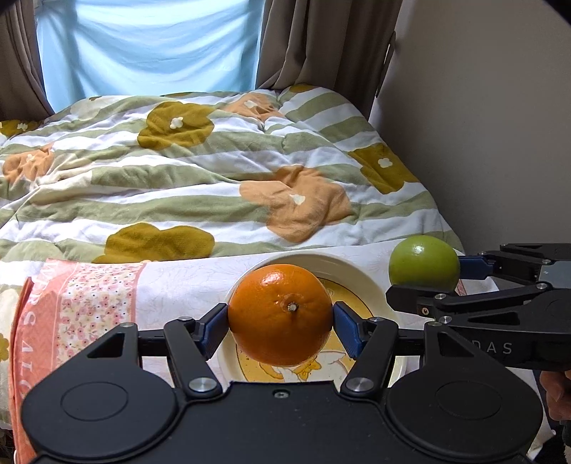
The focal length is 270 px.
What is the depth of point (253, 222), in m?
0.596
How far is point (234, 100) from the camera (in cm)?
95.9
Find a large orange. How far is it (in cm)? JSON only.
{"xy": [280, 313], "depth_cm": 12.6}
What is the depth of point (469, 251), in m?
0.804
